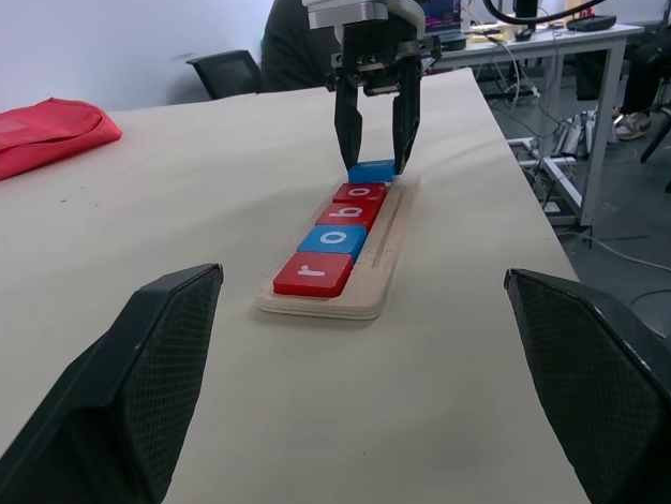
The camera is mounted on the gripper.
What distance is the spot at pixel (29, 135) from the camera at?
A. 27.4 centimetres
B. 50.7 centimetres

B

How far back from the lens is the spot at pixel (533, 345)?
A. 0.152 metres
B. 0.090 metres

B

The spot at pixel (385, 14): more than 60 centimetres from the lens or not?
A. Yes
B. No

B

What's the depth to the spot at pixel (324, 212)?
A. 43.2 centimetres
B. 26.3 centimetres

B

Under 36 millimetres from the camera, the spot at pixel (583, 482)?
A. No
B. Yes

A

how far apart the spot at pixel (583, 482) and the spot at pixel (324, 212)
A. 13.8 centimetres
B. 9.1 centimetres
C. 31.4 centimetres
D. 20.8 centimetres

D

